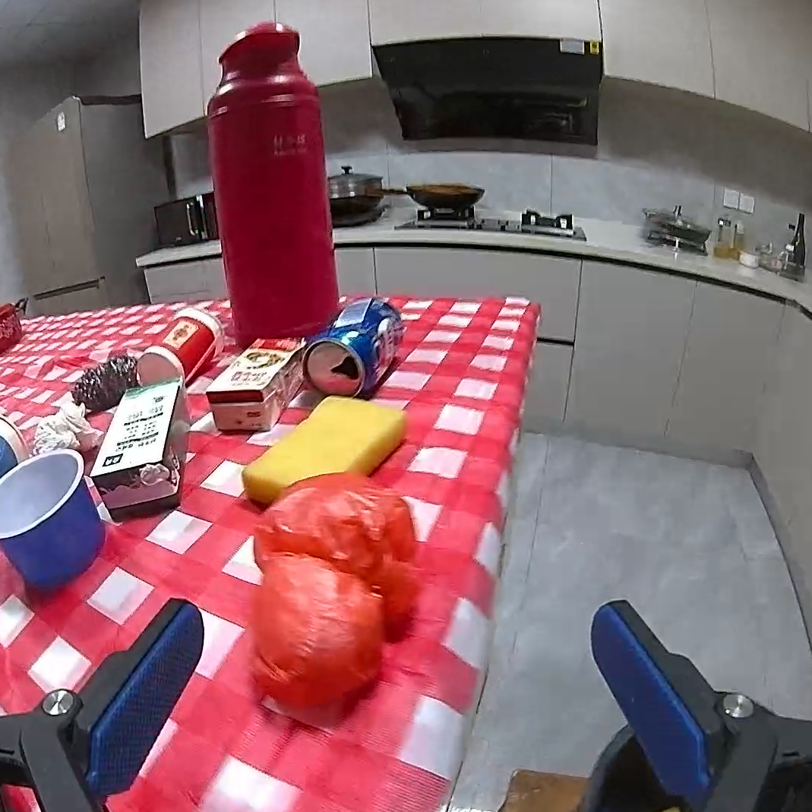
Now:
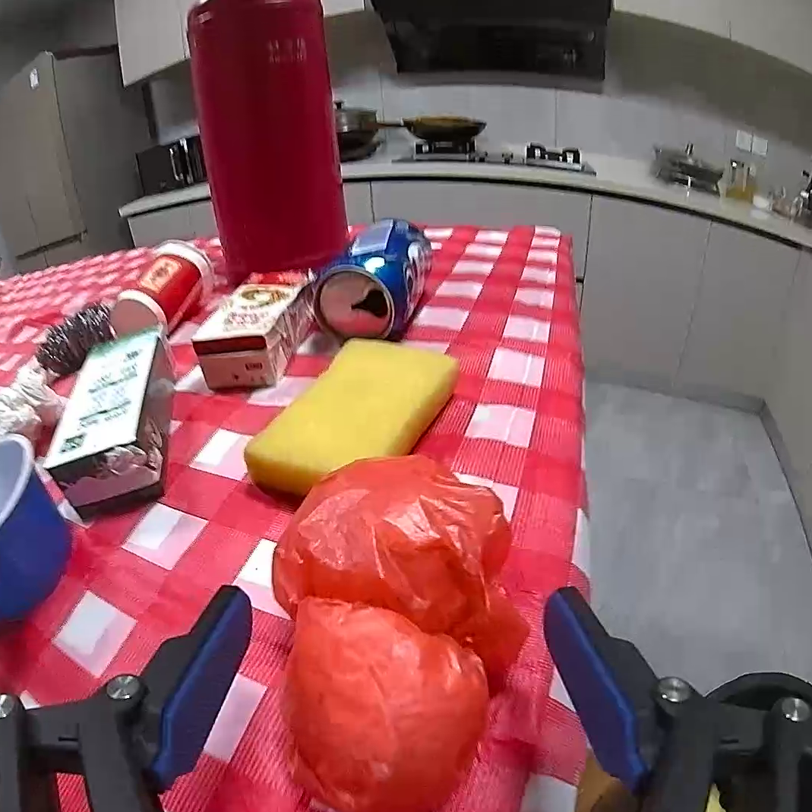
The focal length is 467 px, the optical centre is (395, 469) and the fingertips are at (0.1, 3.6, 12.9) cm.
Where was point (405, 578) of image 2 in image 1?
[333, 540]
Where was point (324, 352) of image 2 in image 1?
[309, 406]
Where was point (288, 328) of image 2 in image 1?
[281, 385]
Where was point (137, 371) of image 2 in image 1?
[163, 411]
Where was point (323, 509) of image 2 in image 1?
[287, 500]
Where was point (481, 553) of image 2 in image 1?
[384, 528]
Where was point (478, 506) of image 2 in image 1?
[384, 500]
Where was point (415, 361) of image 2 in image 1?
[374, 413]
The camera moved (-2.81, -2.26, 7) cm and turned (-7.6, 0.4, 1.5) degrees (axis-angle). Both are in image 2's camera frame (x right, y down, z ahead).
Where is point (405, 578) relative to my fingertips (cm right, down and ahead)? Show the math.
Match in image 1: (333, 540)
Lens distortion: small
Without the rotation = (333, 540) rotated by (7.6, -0.4, -1.5) degrees = (331, 479)
Disparity in y = 479 - 578 = -99 px
Pixels from centre = 479 - 469 = 10 px
Depth = (focal length × move down - pixels from centre × move ahead) / disparity = (467 × (-2.26) - 10 × 7) / (-99) = (-1055.42 - 70) / (-99) = -1125.42 / (-99) = 11.4 cm
Right of the camera = (x - centre x) × depth / focal length = (405 - 395) × 11.4 / 467 = 0.2 cm
Down from the camera = (y - centre y) × depth / focal length = (578 - 469) × 11.4 / 467 = 2.7 cm
Offset = (right, down, depth) - fingertips = (0.2, 2.7, 11.4) - (0.1, 3.6, 12.9) = (0.1, -0.9, -1.5) cm
Is that point where the fingertips would close? maybe
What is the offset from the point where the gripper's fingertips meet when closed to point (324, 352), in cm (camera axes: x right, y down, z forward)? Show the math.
Match in image 1: (309, 406)
Lens distortion: small
Without the rotation = (309, 406) rotated by (7.6, -0.4, -1.5) degrees = (301, 344)
Disparity in x = 301 - 324 = -23 px
Pixels from centre = 301 - 395 = -94 px
Depth = (focal length × move right - pixels from centre × move ahead) / disparity = (467 × (-2.81) - (-94) × 7) / (-23) = (-1312.27 - (-658)) / (-23) = -654.27 / (-23) = 28.4 cm
Right of the camera ≈ -4.4 cm
Down from the camera ≈ -7.3 cm
Offset = (right, down, depth) - fingertips = (-4.4, -7.3, 28.4) - (0.1, 3.6, 12.9) = (-4.5, -10.9, 15.5) cm
Is that point where the fingertips would close? no
